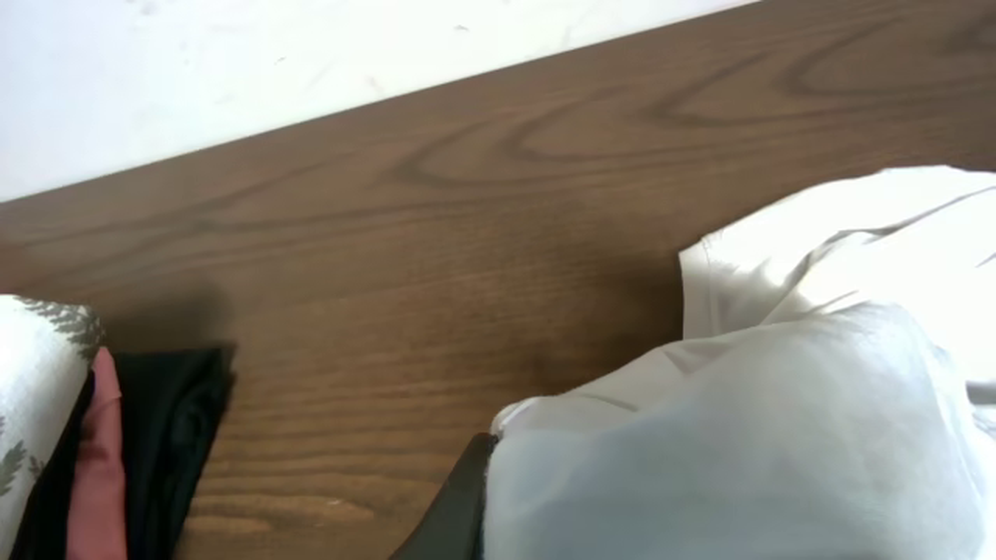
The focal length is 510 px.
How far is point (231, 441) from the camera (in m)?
0.304
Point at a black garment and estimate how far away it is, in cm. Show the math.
Location: (175, 381)
Edge pixels: (171, 352), (183, 522)
Size in the image = sqrt((183 - 171)**2 + (522 - 352)**2) = 170 px
Physical size ~ 10.0 cm
Distance from the camera = focal length * physical size / size in the image = 510 * 10.0 / 170 = 30.0 cm
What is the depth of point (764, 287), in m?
0.262
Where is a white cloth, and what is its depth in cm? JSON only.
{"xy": [50, 332], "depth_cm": 23.6}
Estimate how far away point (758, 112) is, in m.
0.343
